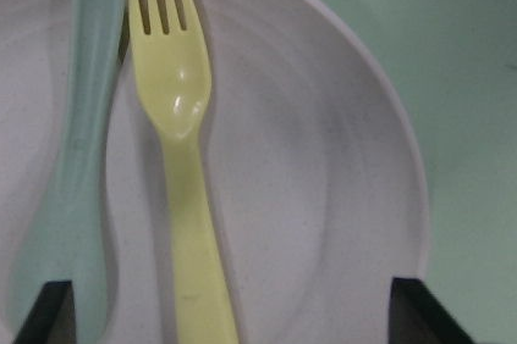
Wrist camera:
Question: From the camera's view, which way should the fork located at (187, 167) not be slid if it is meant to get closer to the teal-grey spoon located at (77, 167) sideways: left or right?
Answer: right

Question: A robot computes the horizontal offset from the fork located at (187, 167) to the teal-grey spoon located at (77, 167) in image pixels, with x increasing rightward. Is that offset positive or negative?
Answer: negative

